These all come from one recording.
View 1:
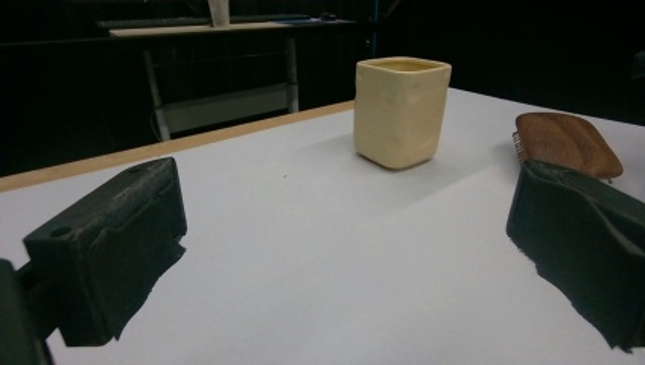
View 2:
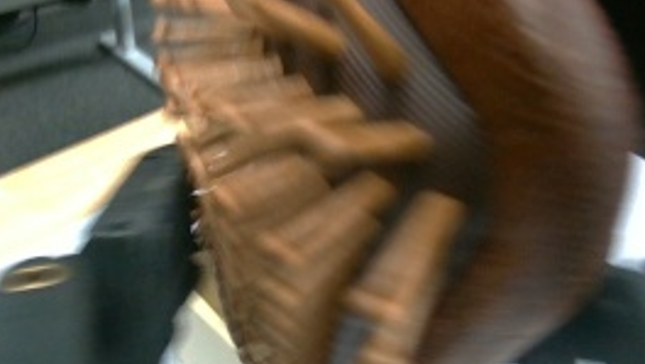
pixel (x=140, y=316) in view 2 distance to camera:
80 mm
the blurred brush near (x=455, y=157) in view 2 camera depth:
70 mm
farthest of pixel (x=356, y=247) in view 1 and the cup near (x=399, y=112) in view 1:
the cup near (x=399, y=112) in view 1
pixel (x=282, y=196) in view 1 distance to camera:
332 mm
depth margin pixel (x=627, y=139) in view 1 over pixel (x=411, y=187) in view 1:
103 mm
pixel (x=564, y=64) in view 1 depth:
653 mm
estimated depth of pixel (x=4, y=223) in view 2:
338 mm
